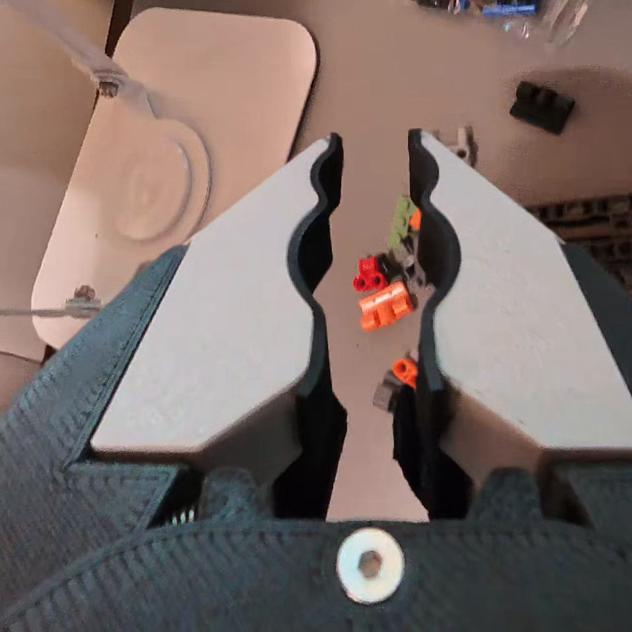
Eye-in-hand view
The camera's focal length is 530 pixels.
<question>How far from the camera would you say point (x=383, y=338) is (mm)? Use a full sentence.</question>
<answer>As far as I can tell, point (x=383, y=338) is 251 millimeters from the camera.</answer>
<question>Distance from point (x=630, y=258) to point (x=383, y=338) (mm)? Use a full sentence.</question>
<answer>The actual distance between point (x=383, y=338) and point (x=630, y=258) is close to 111 millimeters.</answer>
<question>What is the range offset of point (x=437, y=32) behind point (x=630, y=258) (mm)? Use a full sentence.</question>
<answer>With point (x=630, y=258) set to zero depth, point (x=437, y=32) sits at 50 millimeters.</answer>
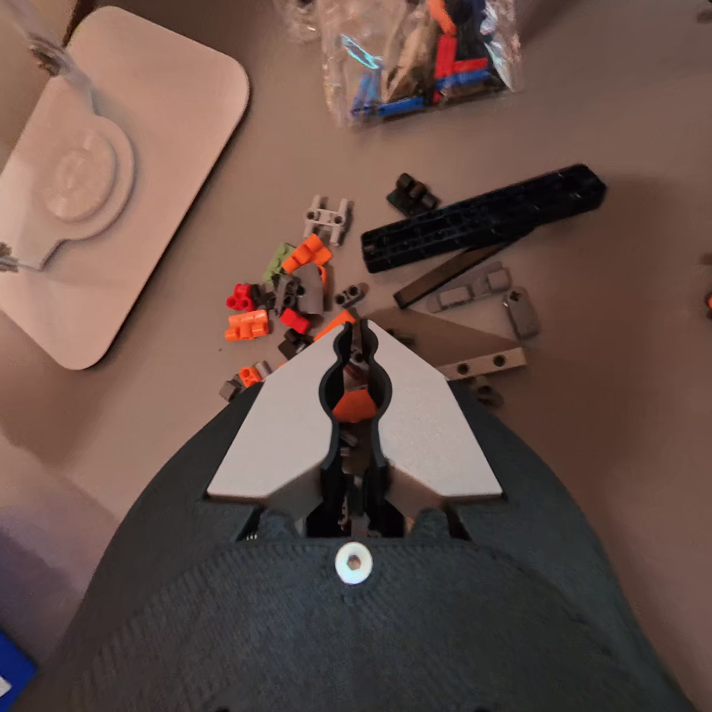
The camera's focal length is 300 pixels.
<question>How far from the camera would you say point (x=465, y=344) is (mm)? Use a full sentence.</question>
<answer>As far as I can tell, point (x=465, y=344) is 146 millimeters from the camera.</answer>
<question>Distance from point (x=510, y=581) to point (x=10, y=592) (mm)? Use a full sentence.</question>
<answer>The actual distance between point (x=10, y=592) and point (x=510, y=581) is close to 330 millimeters.</answer>
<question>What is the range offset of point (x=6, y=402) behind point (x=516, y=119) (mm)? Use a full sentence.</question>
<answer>With point (x=516, y=119) set to zero depth, point (x=6, y=402) sits at 70 millimeters.</answer>
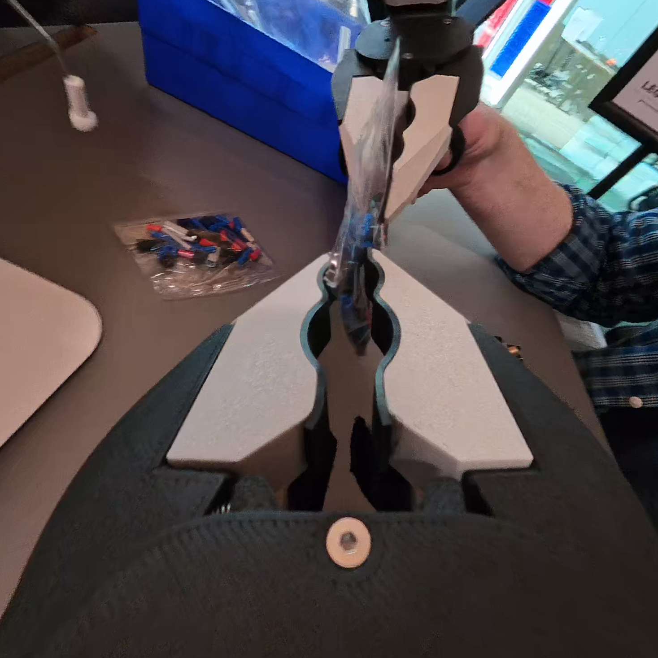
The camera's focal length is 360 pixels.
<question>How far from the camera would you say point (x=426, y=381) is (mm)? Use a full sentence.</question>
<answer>As far as I can tell, point (x=426, y=381) is 79 millimeters from the camera.</answer>
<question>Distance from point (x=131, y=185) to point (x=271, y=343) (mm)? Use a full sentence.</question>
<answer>The actual distance between point (x=271, y=343) and point (x=131, y=185) is close to 262 millimeters.</answer>
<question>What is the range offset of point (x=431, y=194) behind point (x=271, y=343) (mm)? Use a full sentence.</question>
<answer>With point (x=271, y=343) set to zero depth, point (x=431, y=194) sits at 377 millimeters.</answer>
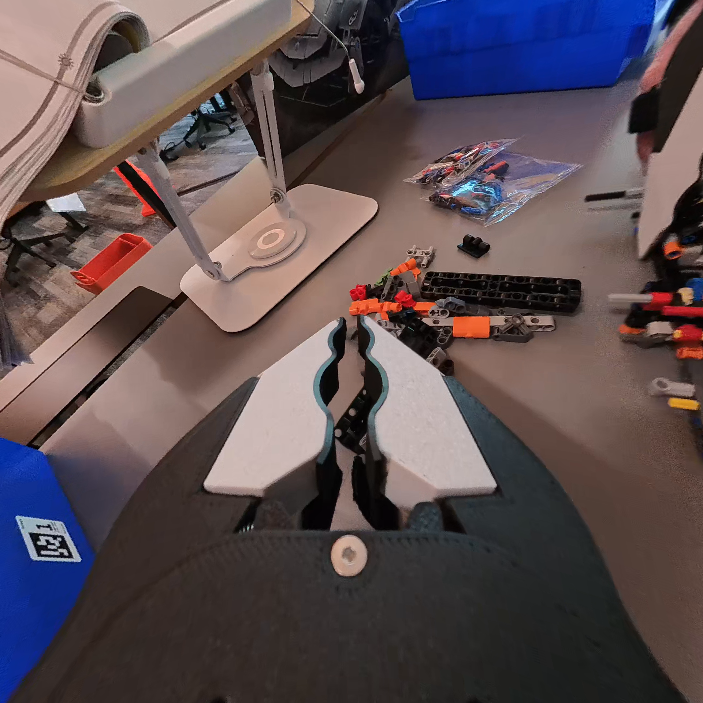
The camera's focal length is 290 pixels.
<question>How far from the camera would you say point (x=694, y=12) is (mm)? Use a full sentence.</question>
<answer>As far as I can tell, point (x=694, y=12) is 158 millimeters from the camera.</answer>
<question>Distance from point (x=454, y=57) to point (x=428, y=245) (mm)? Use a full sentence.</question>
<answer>The actual distance between point (x=428, y=245) and point (x=454, y=57) is close to 326 millimeters.</answer>
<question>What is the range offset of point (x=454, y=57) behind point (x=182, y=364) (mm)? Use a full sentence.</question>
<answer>With point (x=182, y=364) set to zero depth, point (x=454, y=57) sits at 110 millimeters.</answer>
